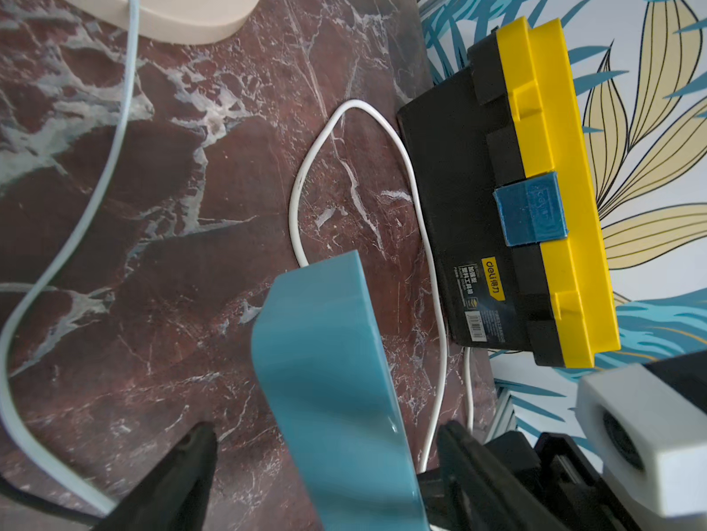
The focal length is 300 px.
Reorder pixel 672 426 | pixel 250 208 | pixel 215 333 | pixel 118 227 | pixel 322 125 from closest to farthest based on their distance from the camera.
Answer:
pixel 672 426 < pixel 118 227 < pixel 215 333 < pixel 250 208 < pixel 322 125

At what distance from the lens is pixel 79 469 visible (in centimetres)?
12.5

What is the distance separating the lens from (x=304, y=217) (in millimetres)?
256

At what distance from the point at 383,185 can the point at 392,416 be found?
0.306m

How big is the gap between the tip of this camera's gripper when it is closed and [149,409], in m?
0.116

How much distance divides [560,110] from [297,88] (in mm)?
261

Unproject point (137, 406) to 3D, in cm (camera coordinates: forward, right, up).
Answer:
(14.5, -11.3, -6.9)

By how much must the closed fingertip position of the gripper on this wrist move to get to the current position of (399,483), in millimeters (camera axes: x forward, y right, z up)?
(10, 24, -20)

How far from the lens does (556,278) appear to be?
0.346 meters

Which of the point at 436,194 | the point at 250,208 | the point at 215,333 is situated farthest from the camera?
the point at 436,194

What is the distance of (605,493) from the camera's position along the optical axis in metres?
0.151

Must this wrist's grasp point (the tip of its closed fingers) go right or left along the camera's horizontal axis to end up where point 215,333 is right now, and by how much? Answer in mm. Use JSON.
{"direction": "left", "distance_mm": 80}

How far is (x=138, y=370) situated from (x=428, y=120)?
38.7 cm

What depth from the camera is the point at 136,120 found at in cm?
16.1

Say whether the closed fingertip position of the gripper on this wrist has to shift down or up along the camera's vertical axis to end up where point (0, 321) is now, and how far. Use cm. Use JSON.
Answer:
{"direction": "up", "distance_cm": 2.8}

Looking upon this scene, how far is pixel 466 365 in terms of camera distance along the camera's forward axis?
47.8 cm

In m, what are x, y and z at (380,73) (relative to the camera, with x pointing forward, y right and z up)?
(0.398, 0.034, 0.238)

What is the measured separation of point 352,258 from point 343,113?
254mm

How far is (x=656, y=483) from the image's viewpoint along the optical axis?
106mm

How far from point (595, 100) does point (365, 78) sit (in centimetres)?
36.7

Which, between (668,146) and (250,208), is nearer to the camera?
(250,208)

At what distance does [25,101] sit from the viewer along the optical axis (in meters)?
0.125

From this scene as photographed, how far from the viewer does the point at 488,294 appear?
40.4cm

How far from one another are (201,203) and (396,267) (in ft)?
0.777

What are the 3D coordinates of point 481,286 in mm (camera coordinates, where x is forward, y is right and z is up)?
(405, 165, -26)

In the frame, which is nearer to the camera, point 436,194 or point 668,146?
point 436,194

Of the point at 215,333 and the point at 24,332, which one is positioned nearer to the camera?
the point at 24,332
